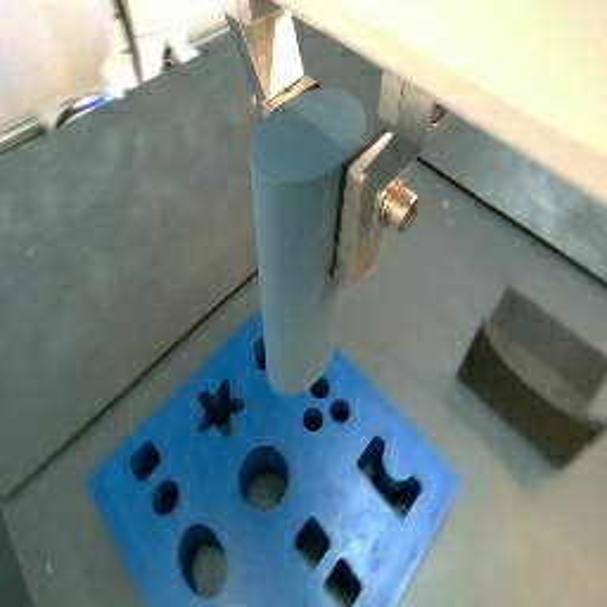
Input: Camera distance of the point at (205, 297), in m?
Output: It's about 0.459 meters away.
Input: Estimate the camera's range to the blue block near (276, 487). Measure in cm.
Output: The camera is 35.9 centimeters from the blue block near (276, 487).
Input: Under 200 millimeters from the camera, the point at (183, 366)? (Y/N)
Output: N
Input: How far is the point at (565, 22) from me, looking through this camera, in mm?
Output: Its depth is about 64 millimeters.
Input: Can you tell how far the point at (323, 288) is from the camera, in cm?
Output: Close to 14.4 centimeters.
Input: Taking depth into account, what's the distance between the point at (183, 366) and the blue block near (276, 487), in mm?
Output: About 155 millimeters apart.
